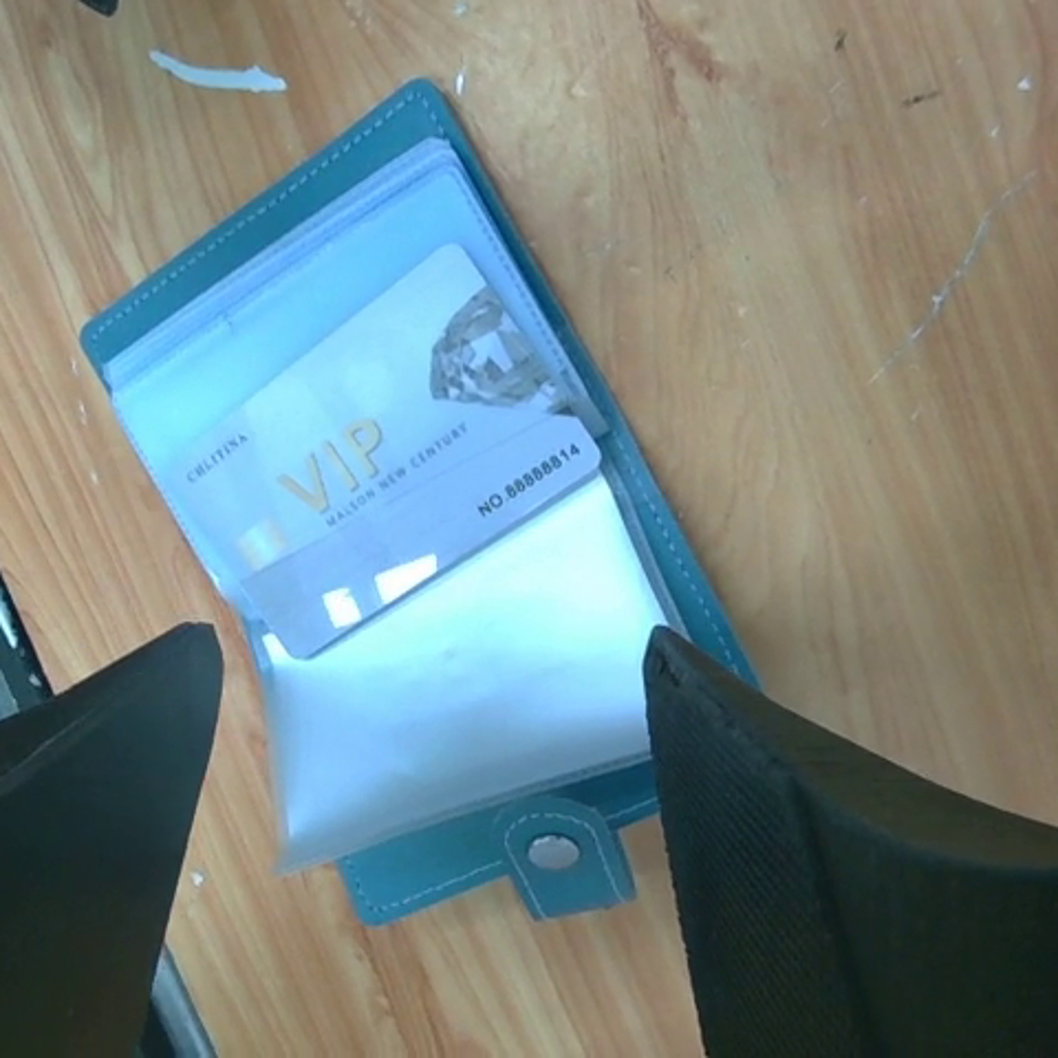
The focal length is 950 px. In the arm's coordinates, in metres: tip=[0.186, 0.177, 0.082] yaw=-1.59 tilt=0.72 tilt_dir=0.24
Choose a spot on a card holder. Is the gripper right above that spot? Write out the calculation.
Card holder: at (386, 208)
Going straight down, the gripper lands at: (489, 572)
Gap right in the picture ≈ -0.020 m
Gap up in the picture ≈ 0.075 m
Picture right, in the arm's axes = (cos(yaw), sin(yaw)) = (cos(-1.59), sin(-1.59)) = (-0.019, -1.000)
Picture up, in the arm's axes = (-sin(yaw), cos(yaw)) = (1.000, -0.019)
Move = gap right × picture right + gap up × picture up = -0.020 × (-0.019, -1.000) + 0.075 × (1.000, -0.019) = (0.075, 0.019) m
Target = tip + move = (0.186, 0.177) + (0.075, 0.019) = (0.261, 0.196) m
Distance to move = √(0.075² + 0.019²) = 0.077 m
Lined up (within 0.02 m)? 0.077 ≥ 0.02, so no
